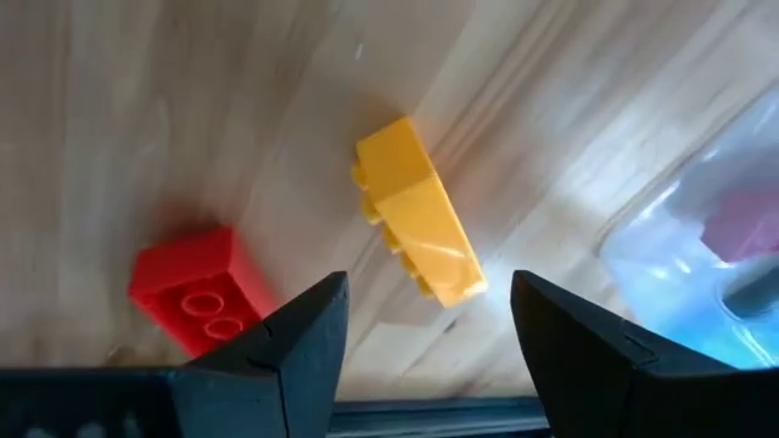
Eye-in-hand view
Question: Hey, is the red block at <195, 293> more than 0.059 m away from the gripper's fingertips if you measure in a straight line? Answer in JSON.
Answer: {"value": true}

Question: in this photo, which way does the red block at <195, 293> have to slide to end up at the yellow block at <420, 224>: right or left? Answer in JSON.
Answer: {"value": "right"}

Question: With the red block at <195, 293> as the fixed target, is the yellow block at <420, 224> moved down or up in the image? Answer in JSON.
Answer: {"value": "down"}

